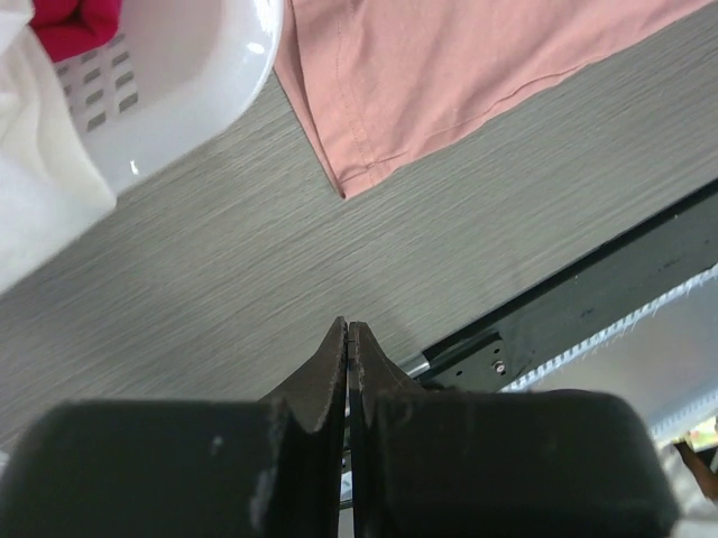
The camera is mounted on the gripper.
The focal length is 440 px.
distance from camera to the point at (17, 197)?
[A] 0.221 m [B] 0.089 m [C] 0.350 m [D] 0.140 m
[B]
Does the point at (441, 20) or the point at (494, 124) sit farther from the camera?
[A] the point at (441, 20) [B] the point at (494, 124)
[B]
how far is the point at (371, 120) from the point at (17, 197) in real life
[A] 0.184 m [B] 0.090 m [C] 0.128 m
[A]
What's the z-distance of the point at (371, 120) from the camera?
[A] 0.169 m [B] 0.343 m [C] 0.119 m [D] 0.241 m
[D]
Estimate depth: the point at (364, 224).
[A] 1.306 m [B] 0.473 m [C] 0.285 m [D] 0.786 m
[C]
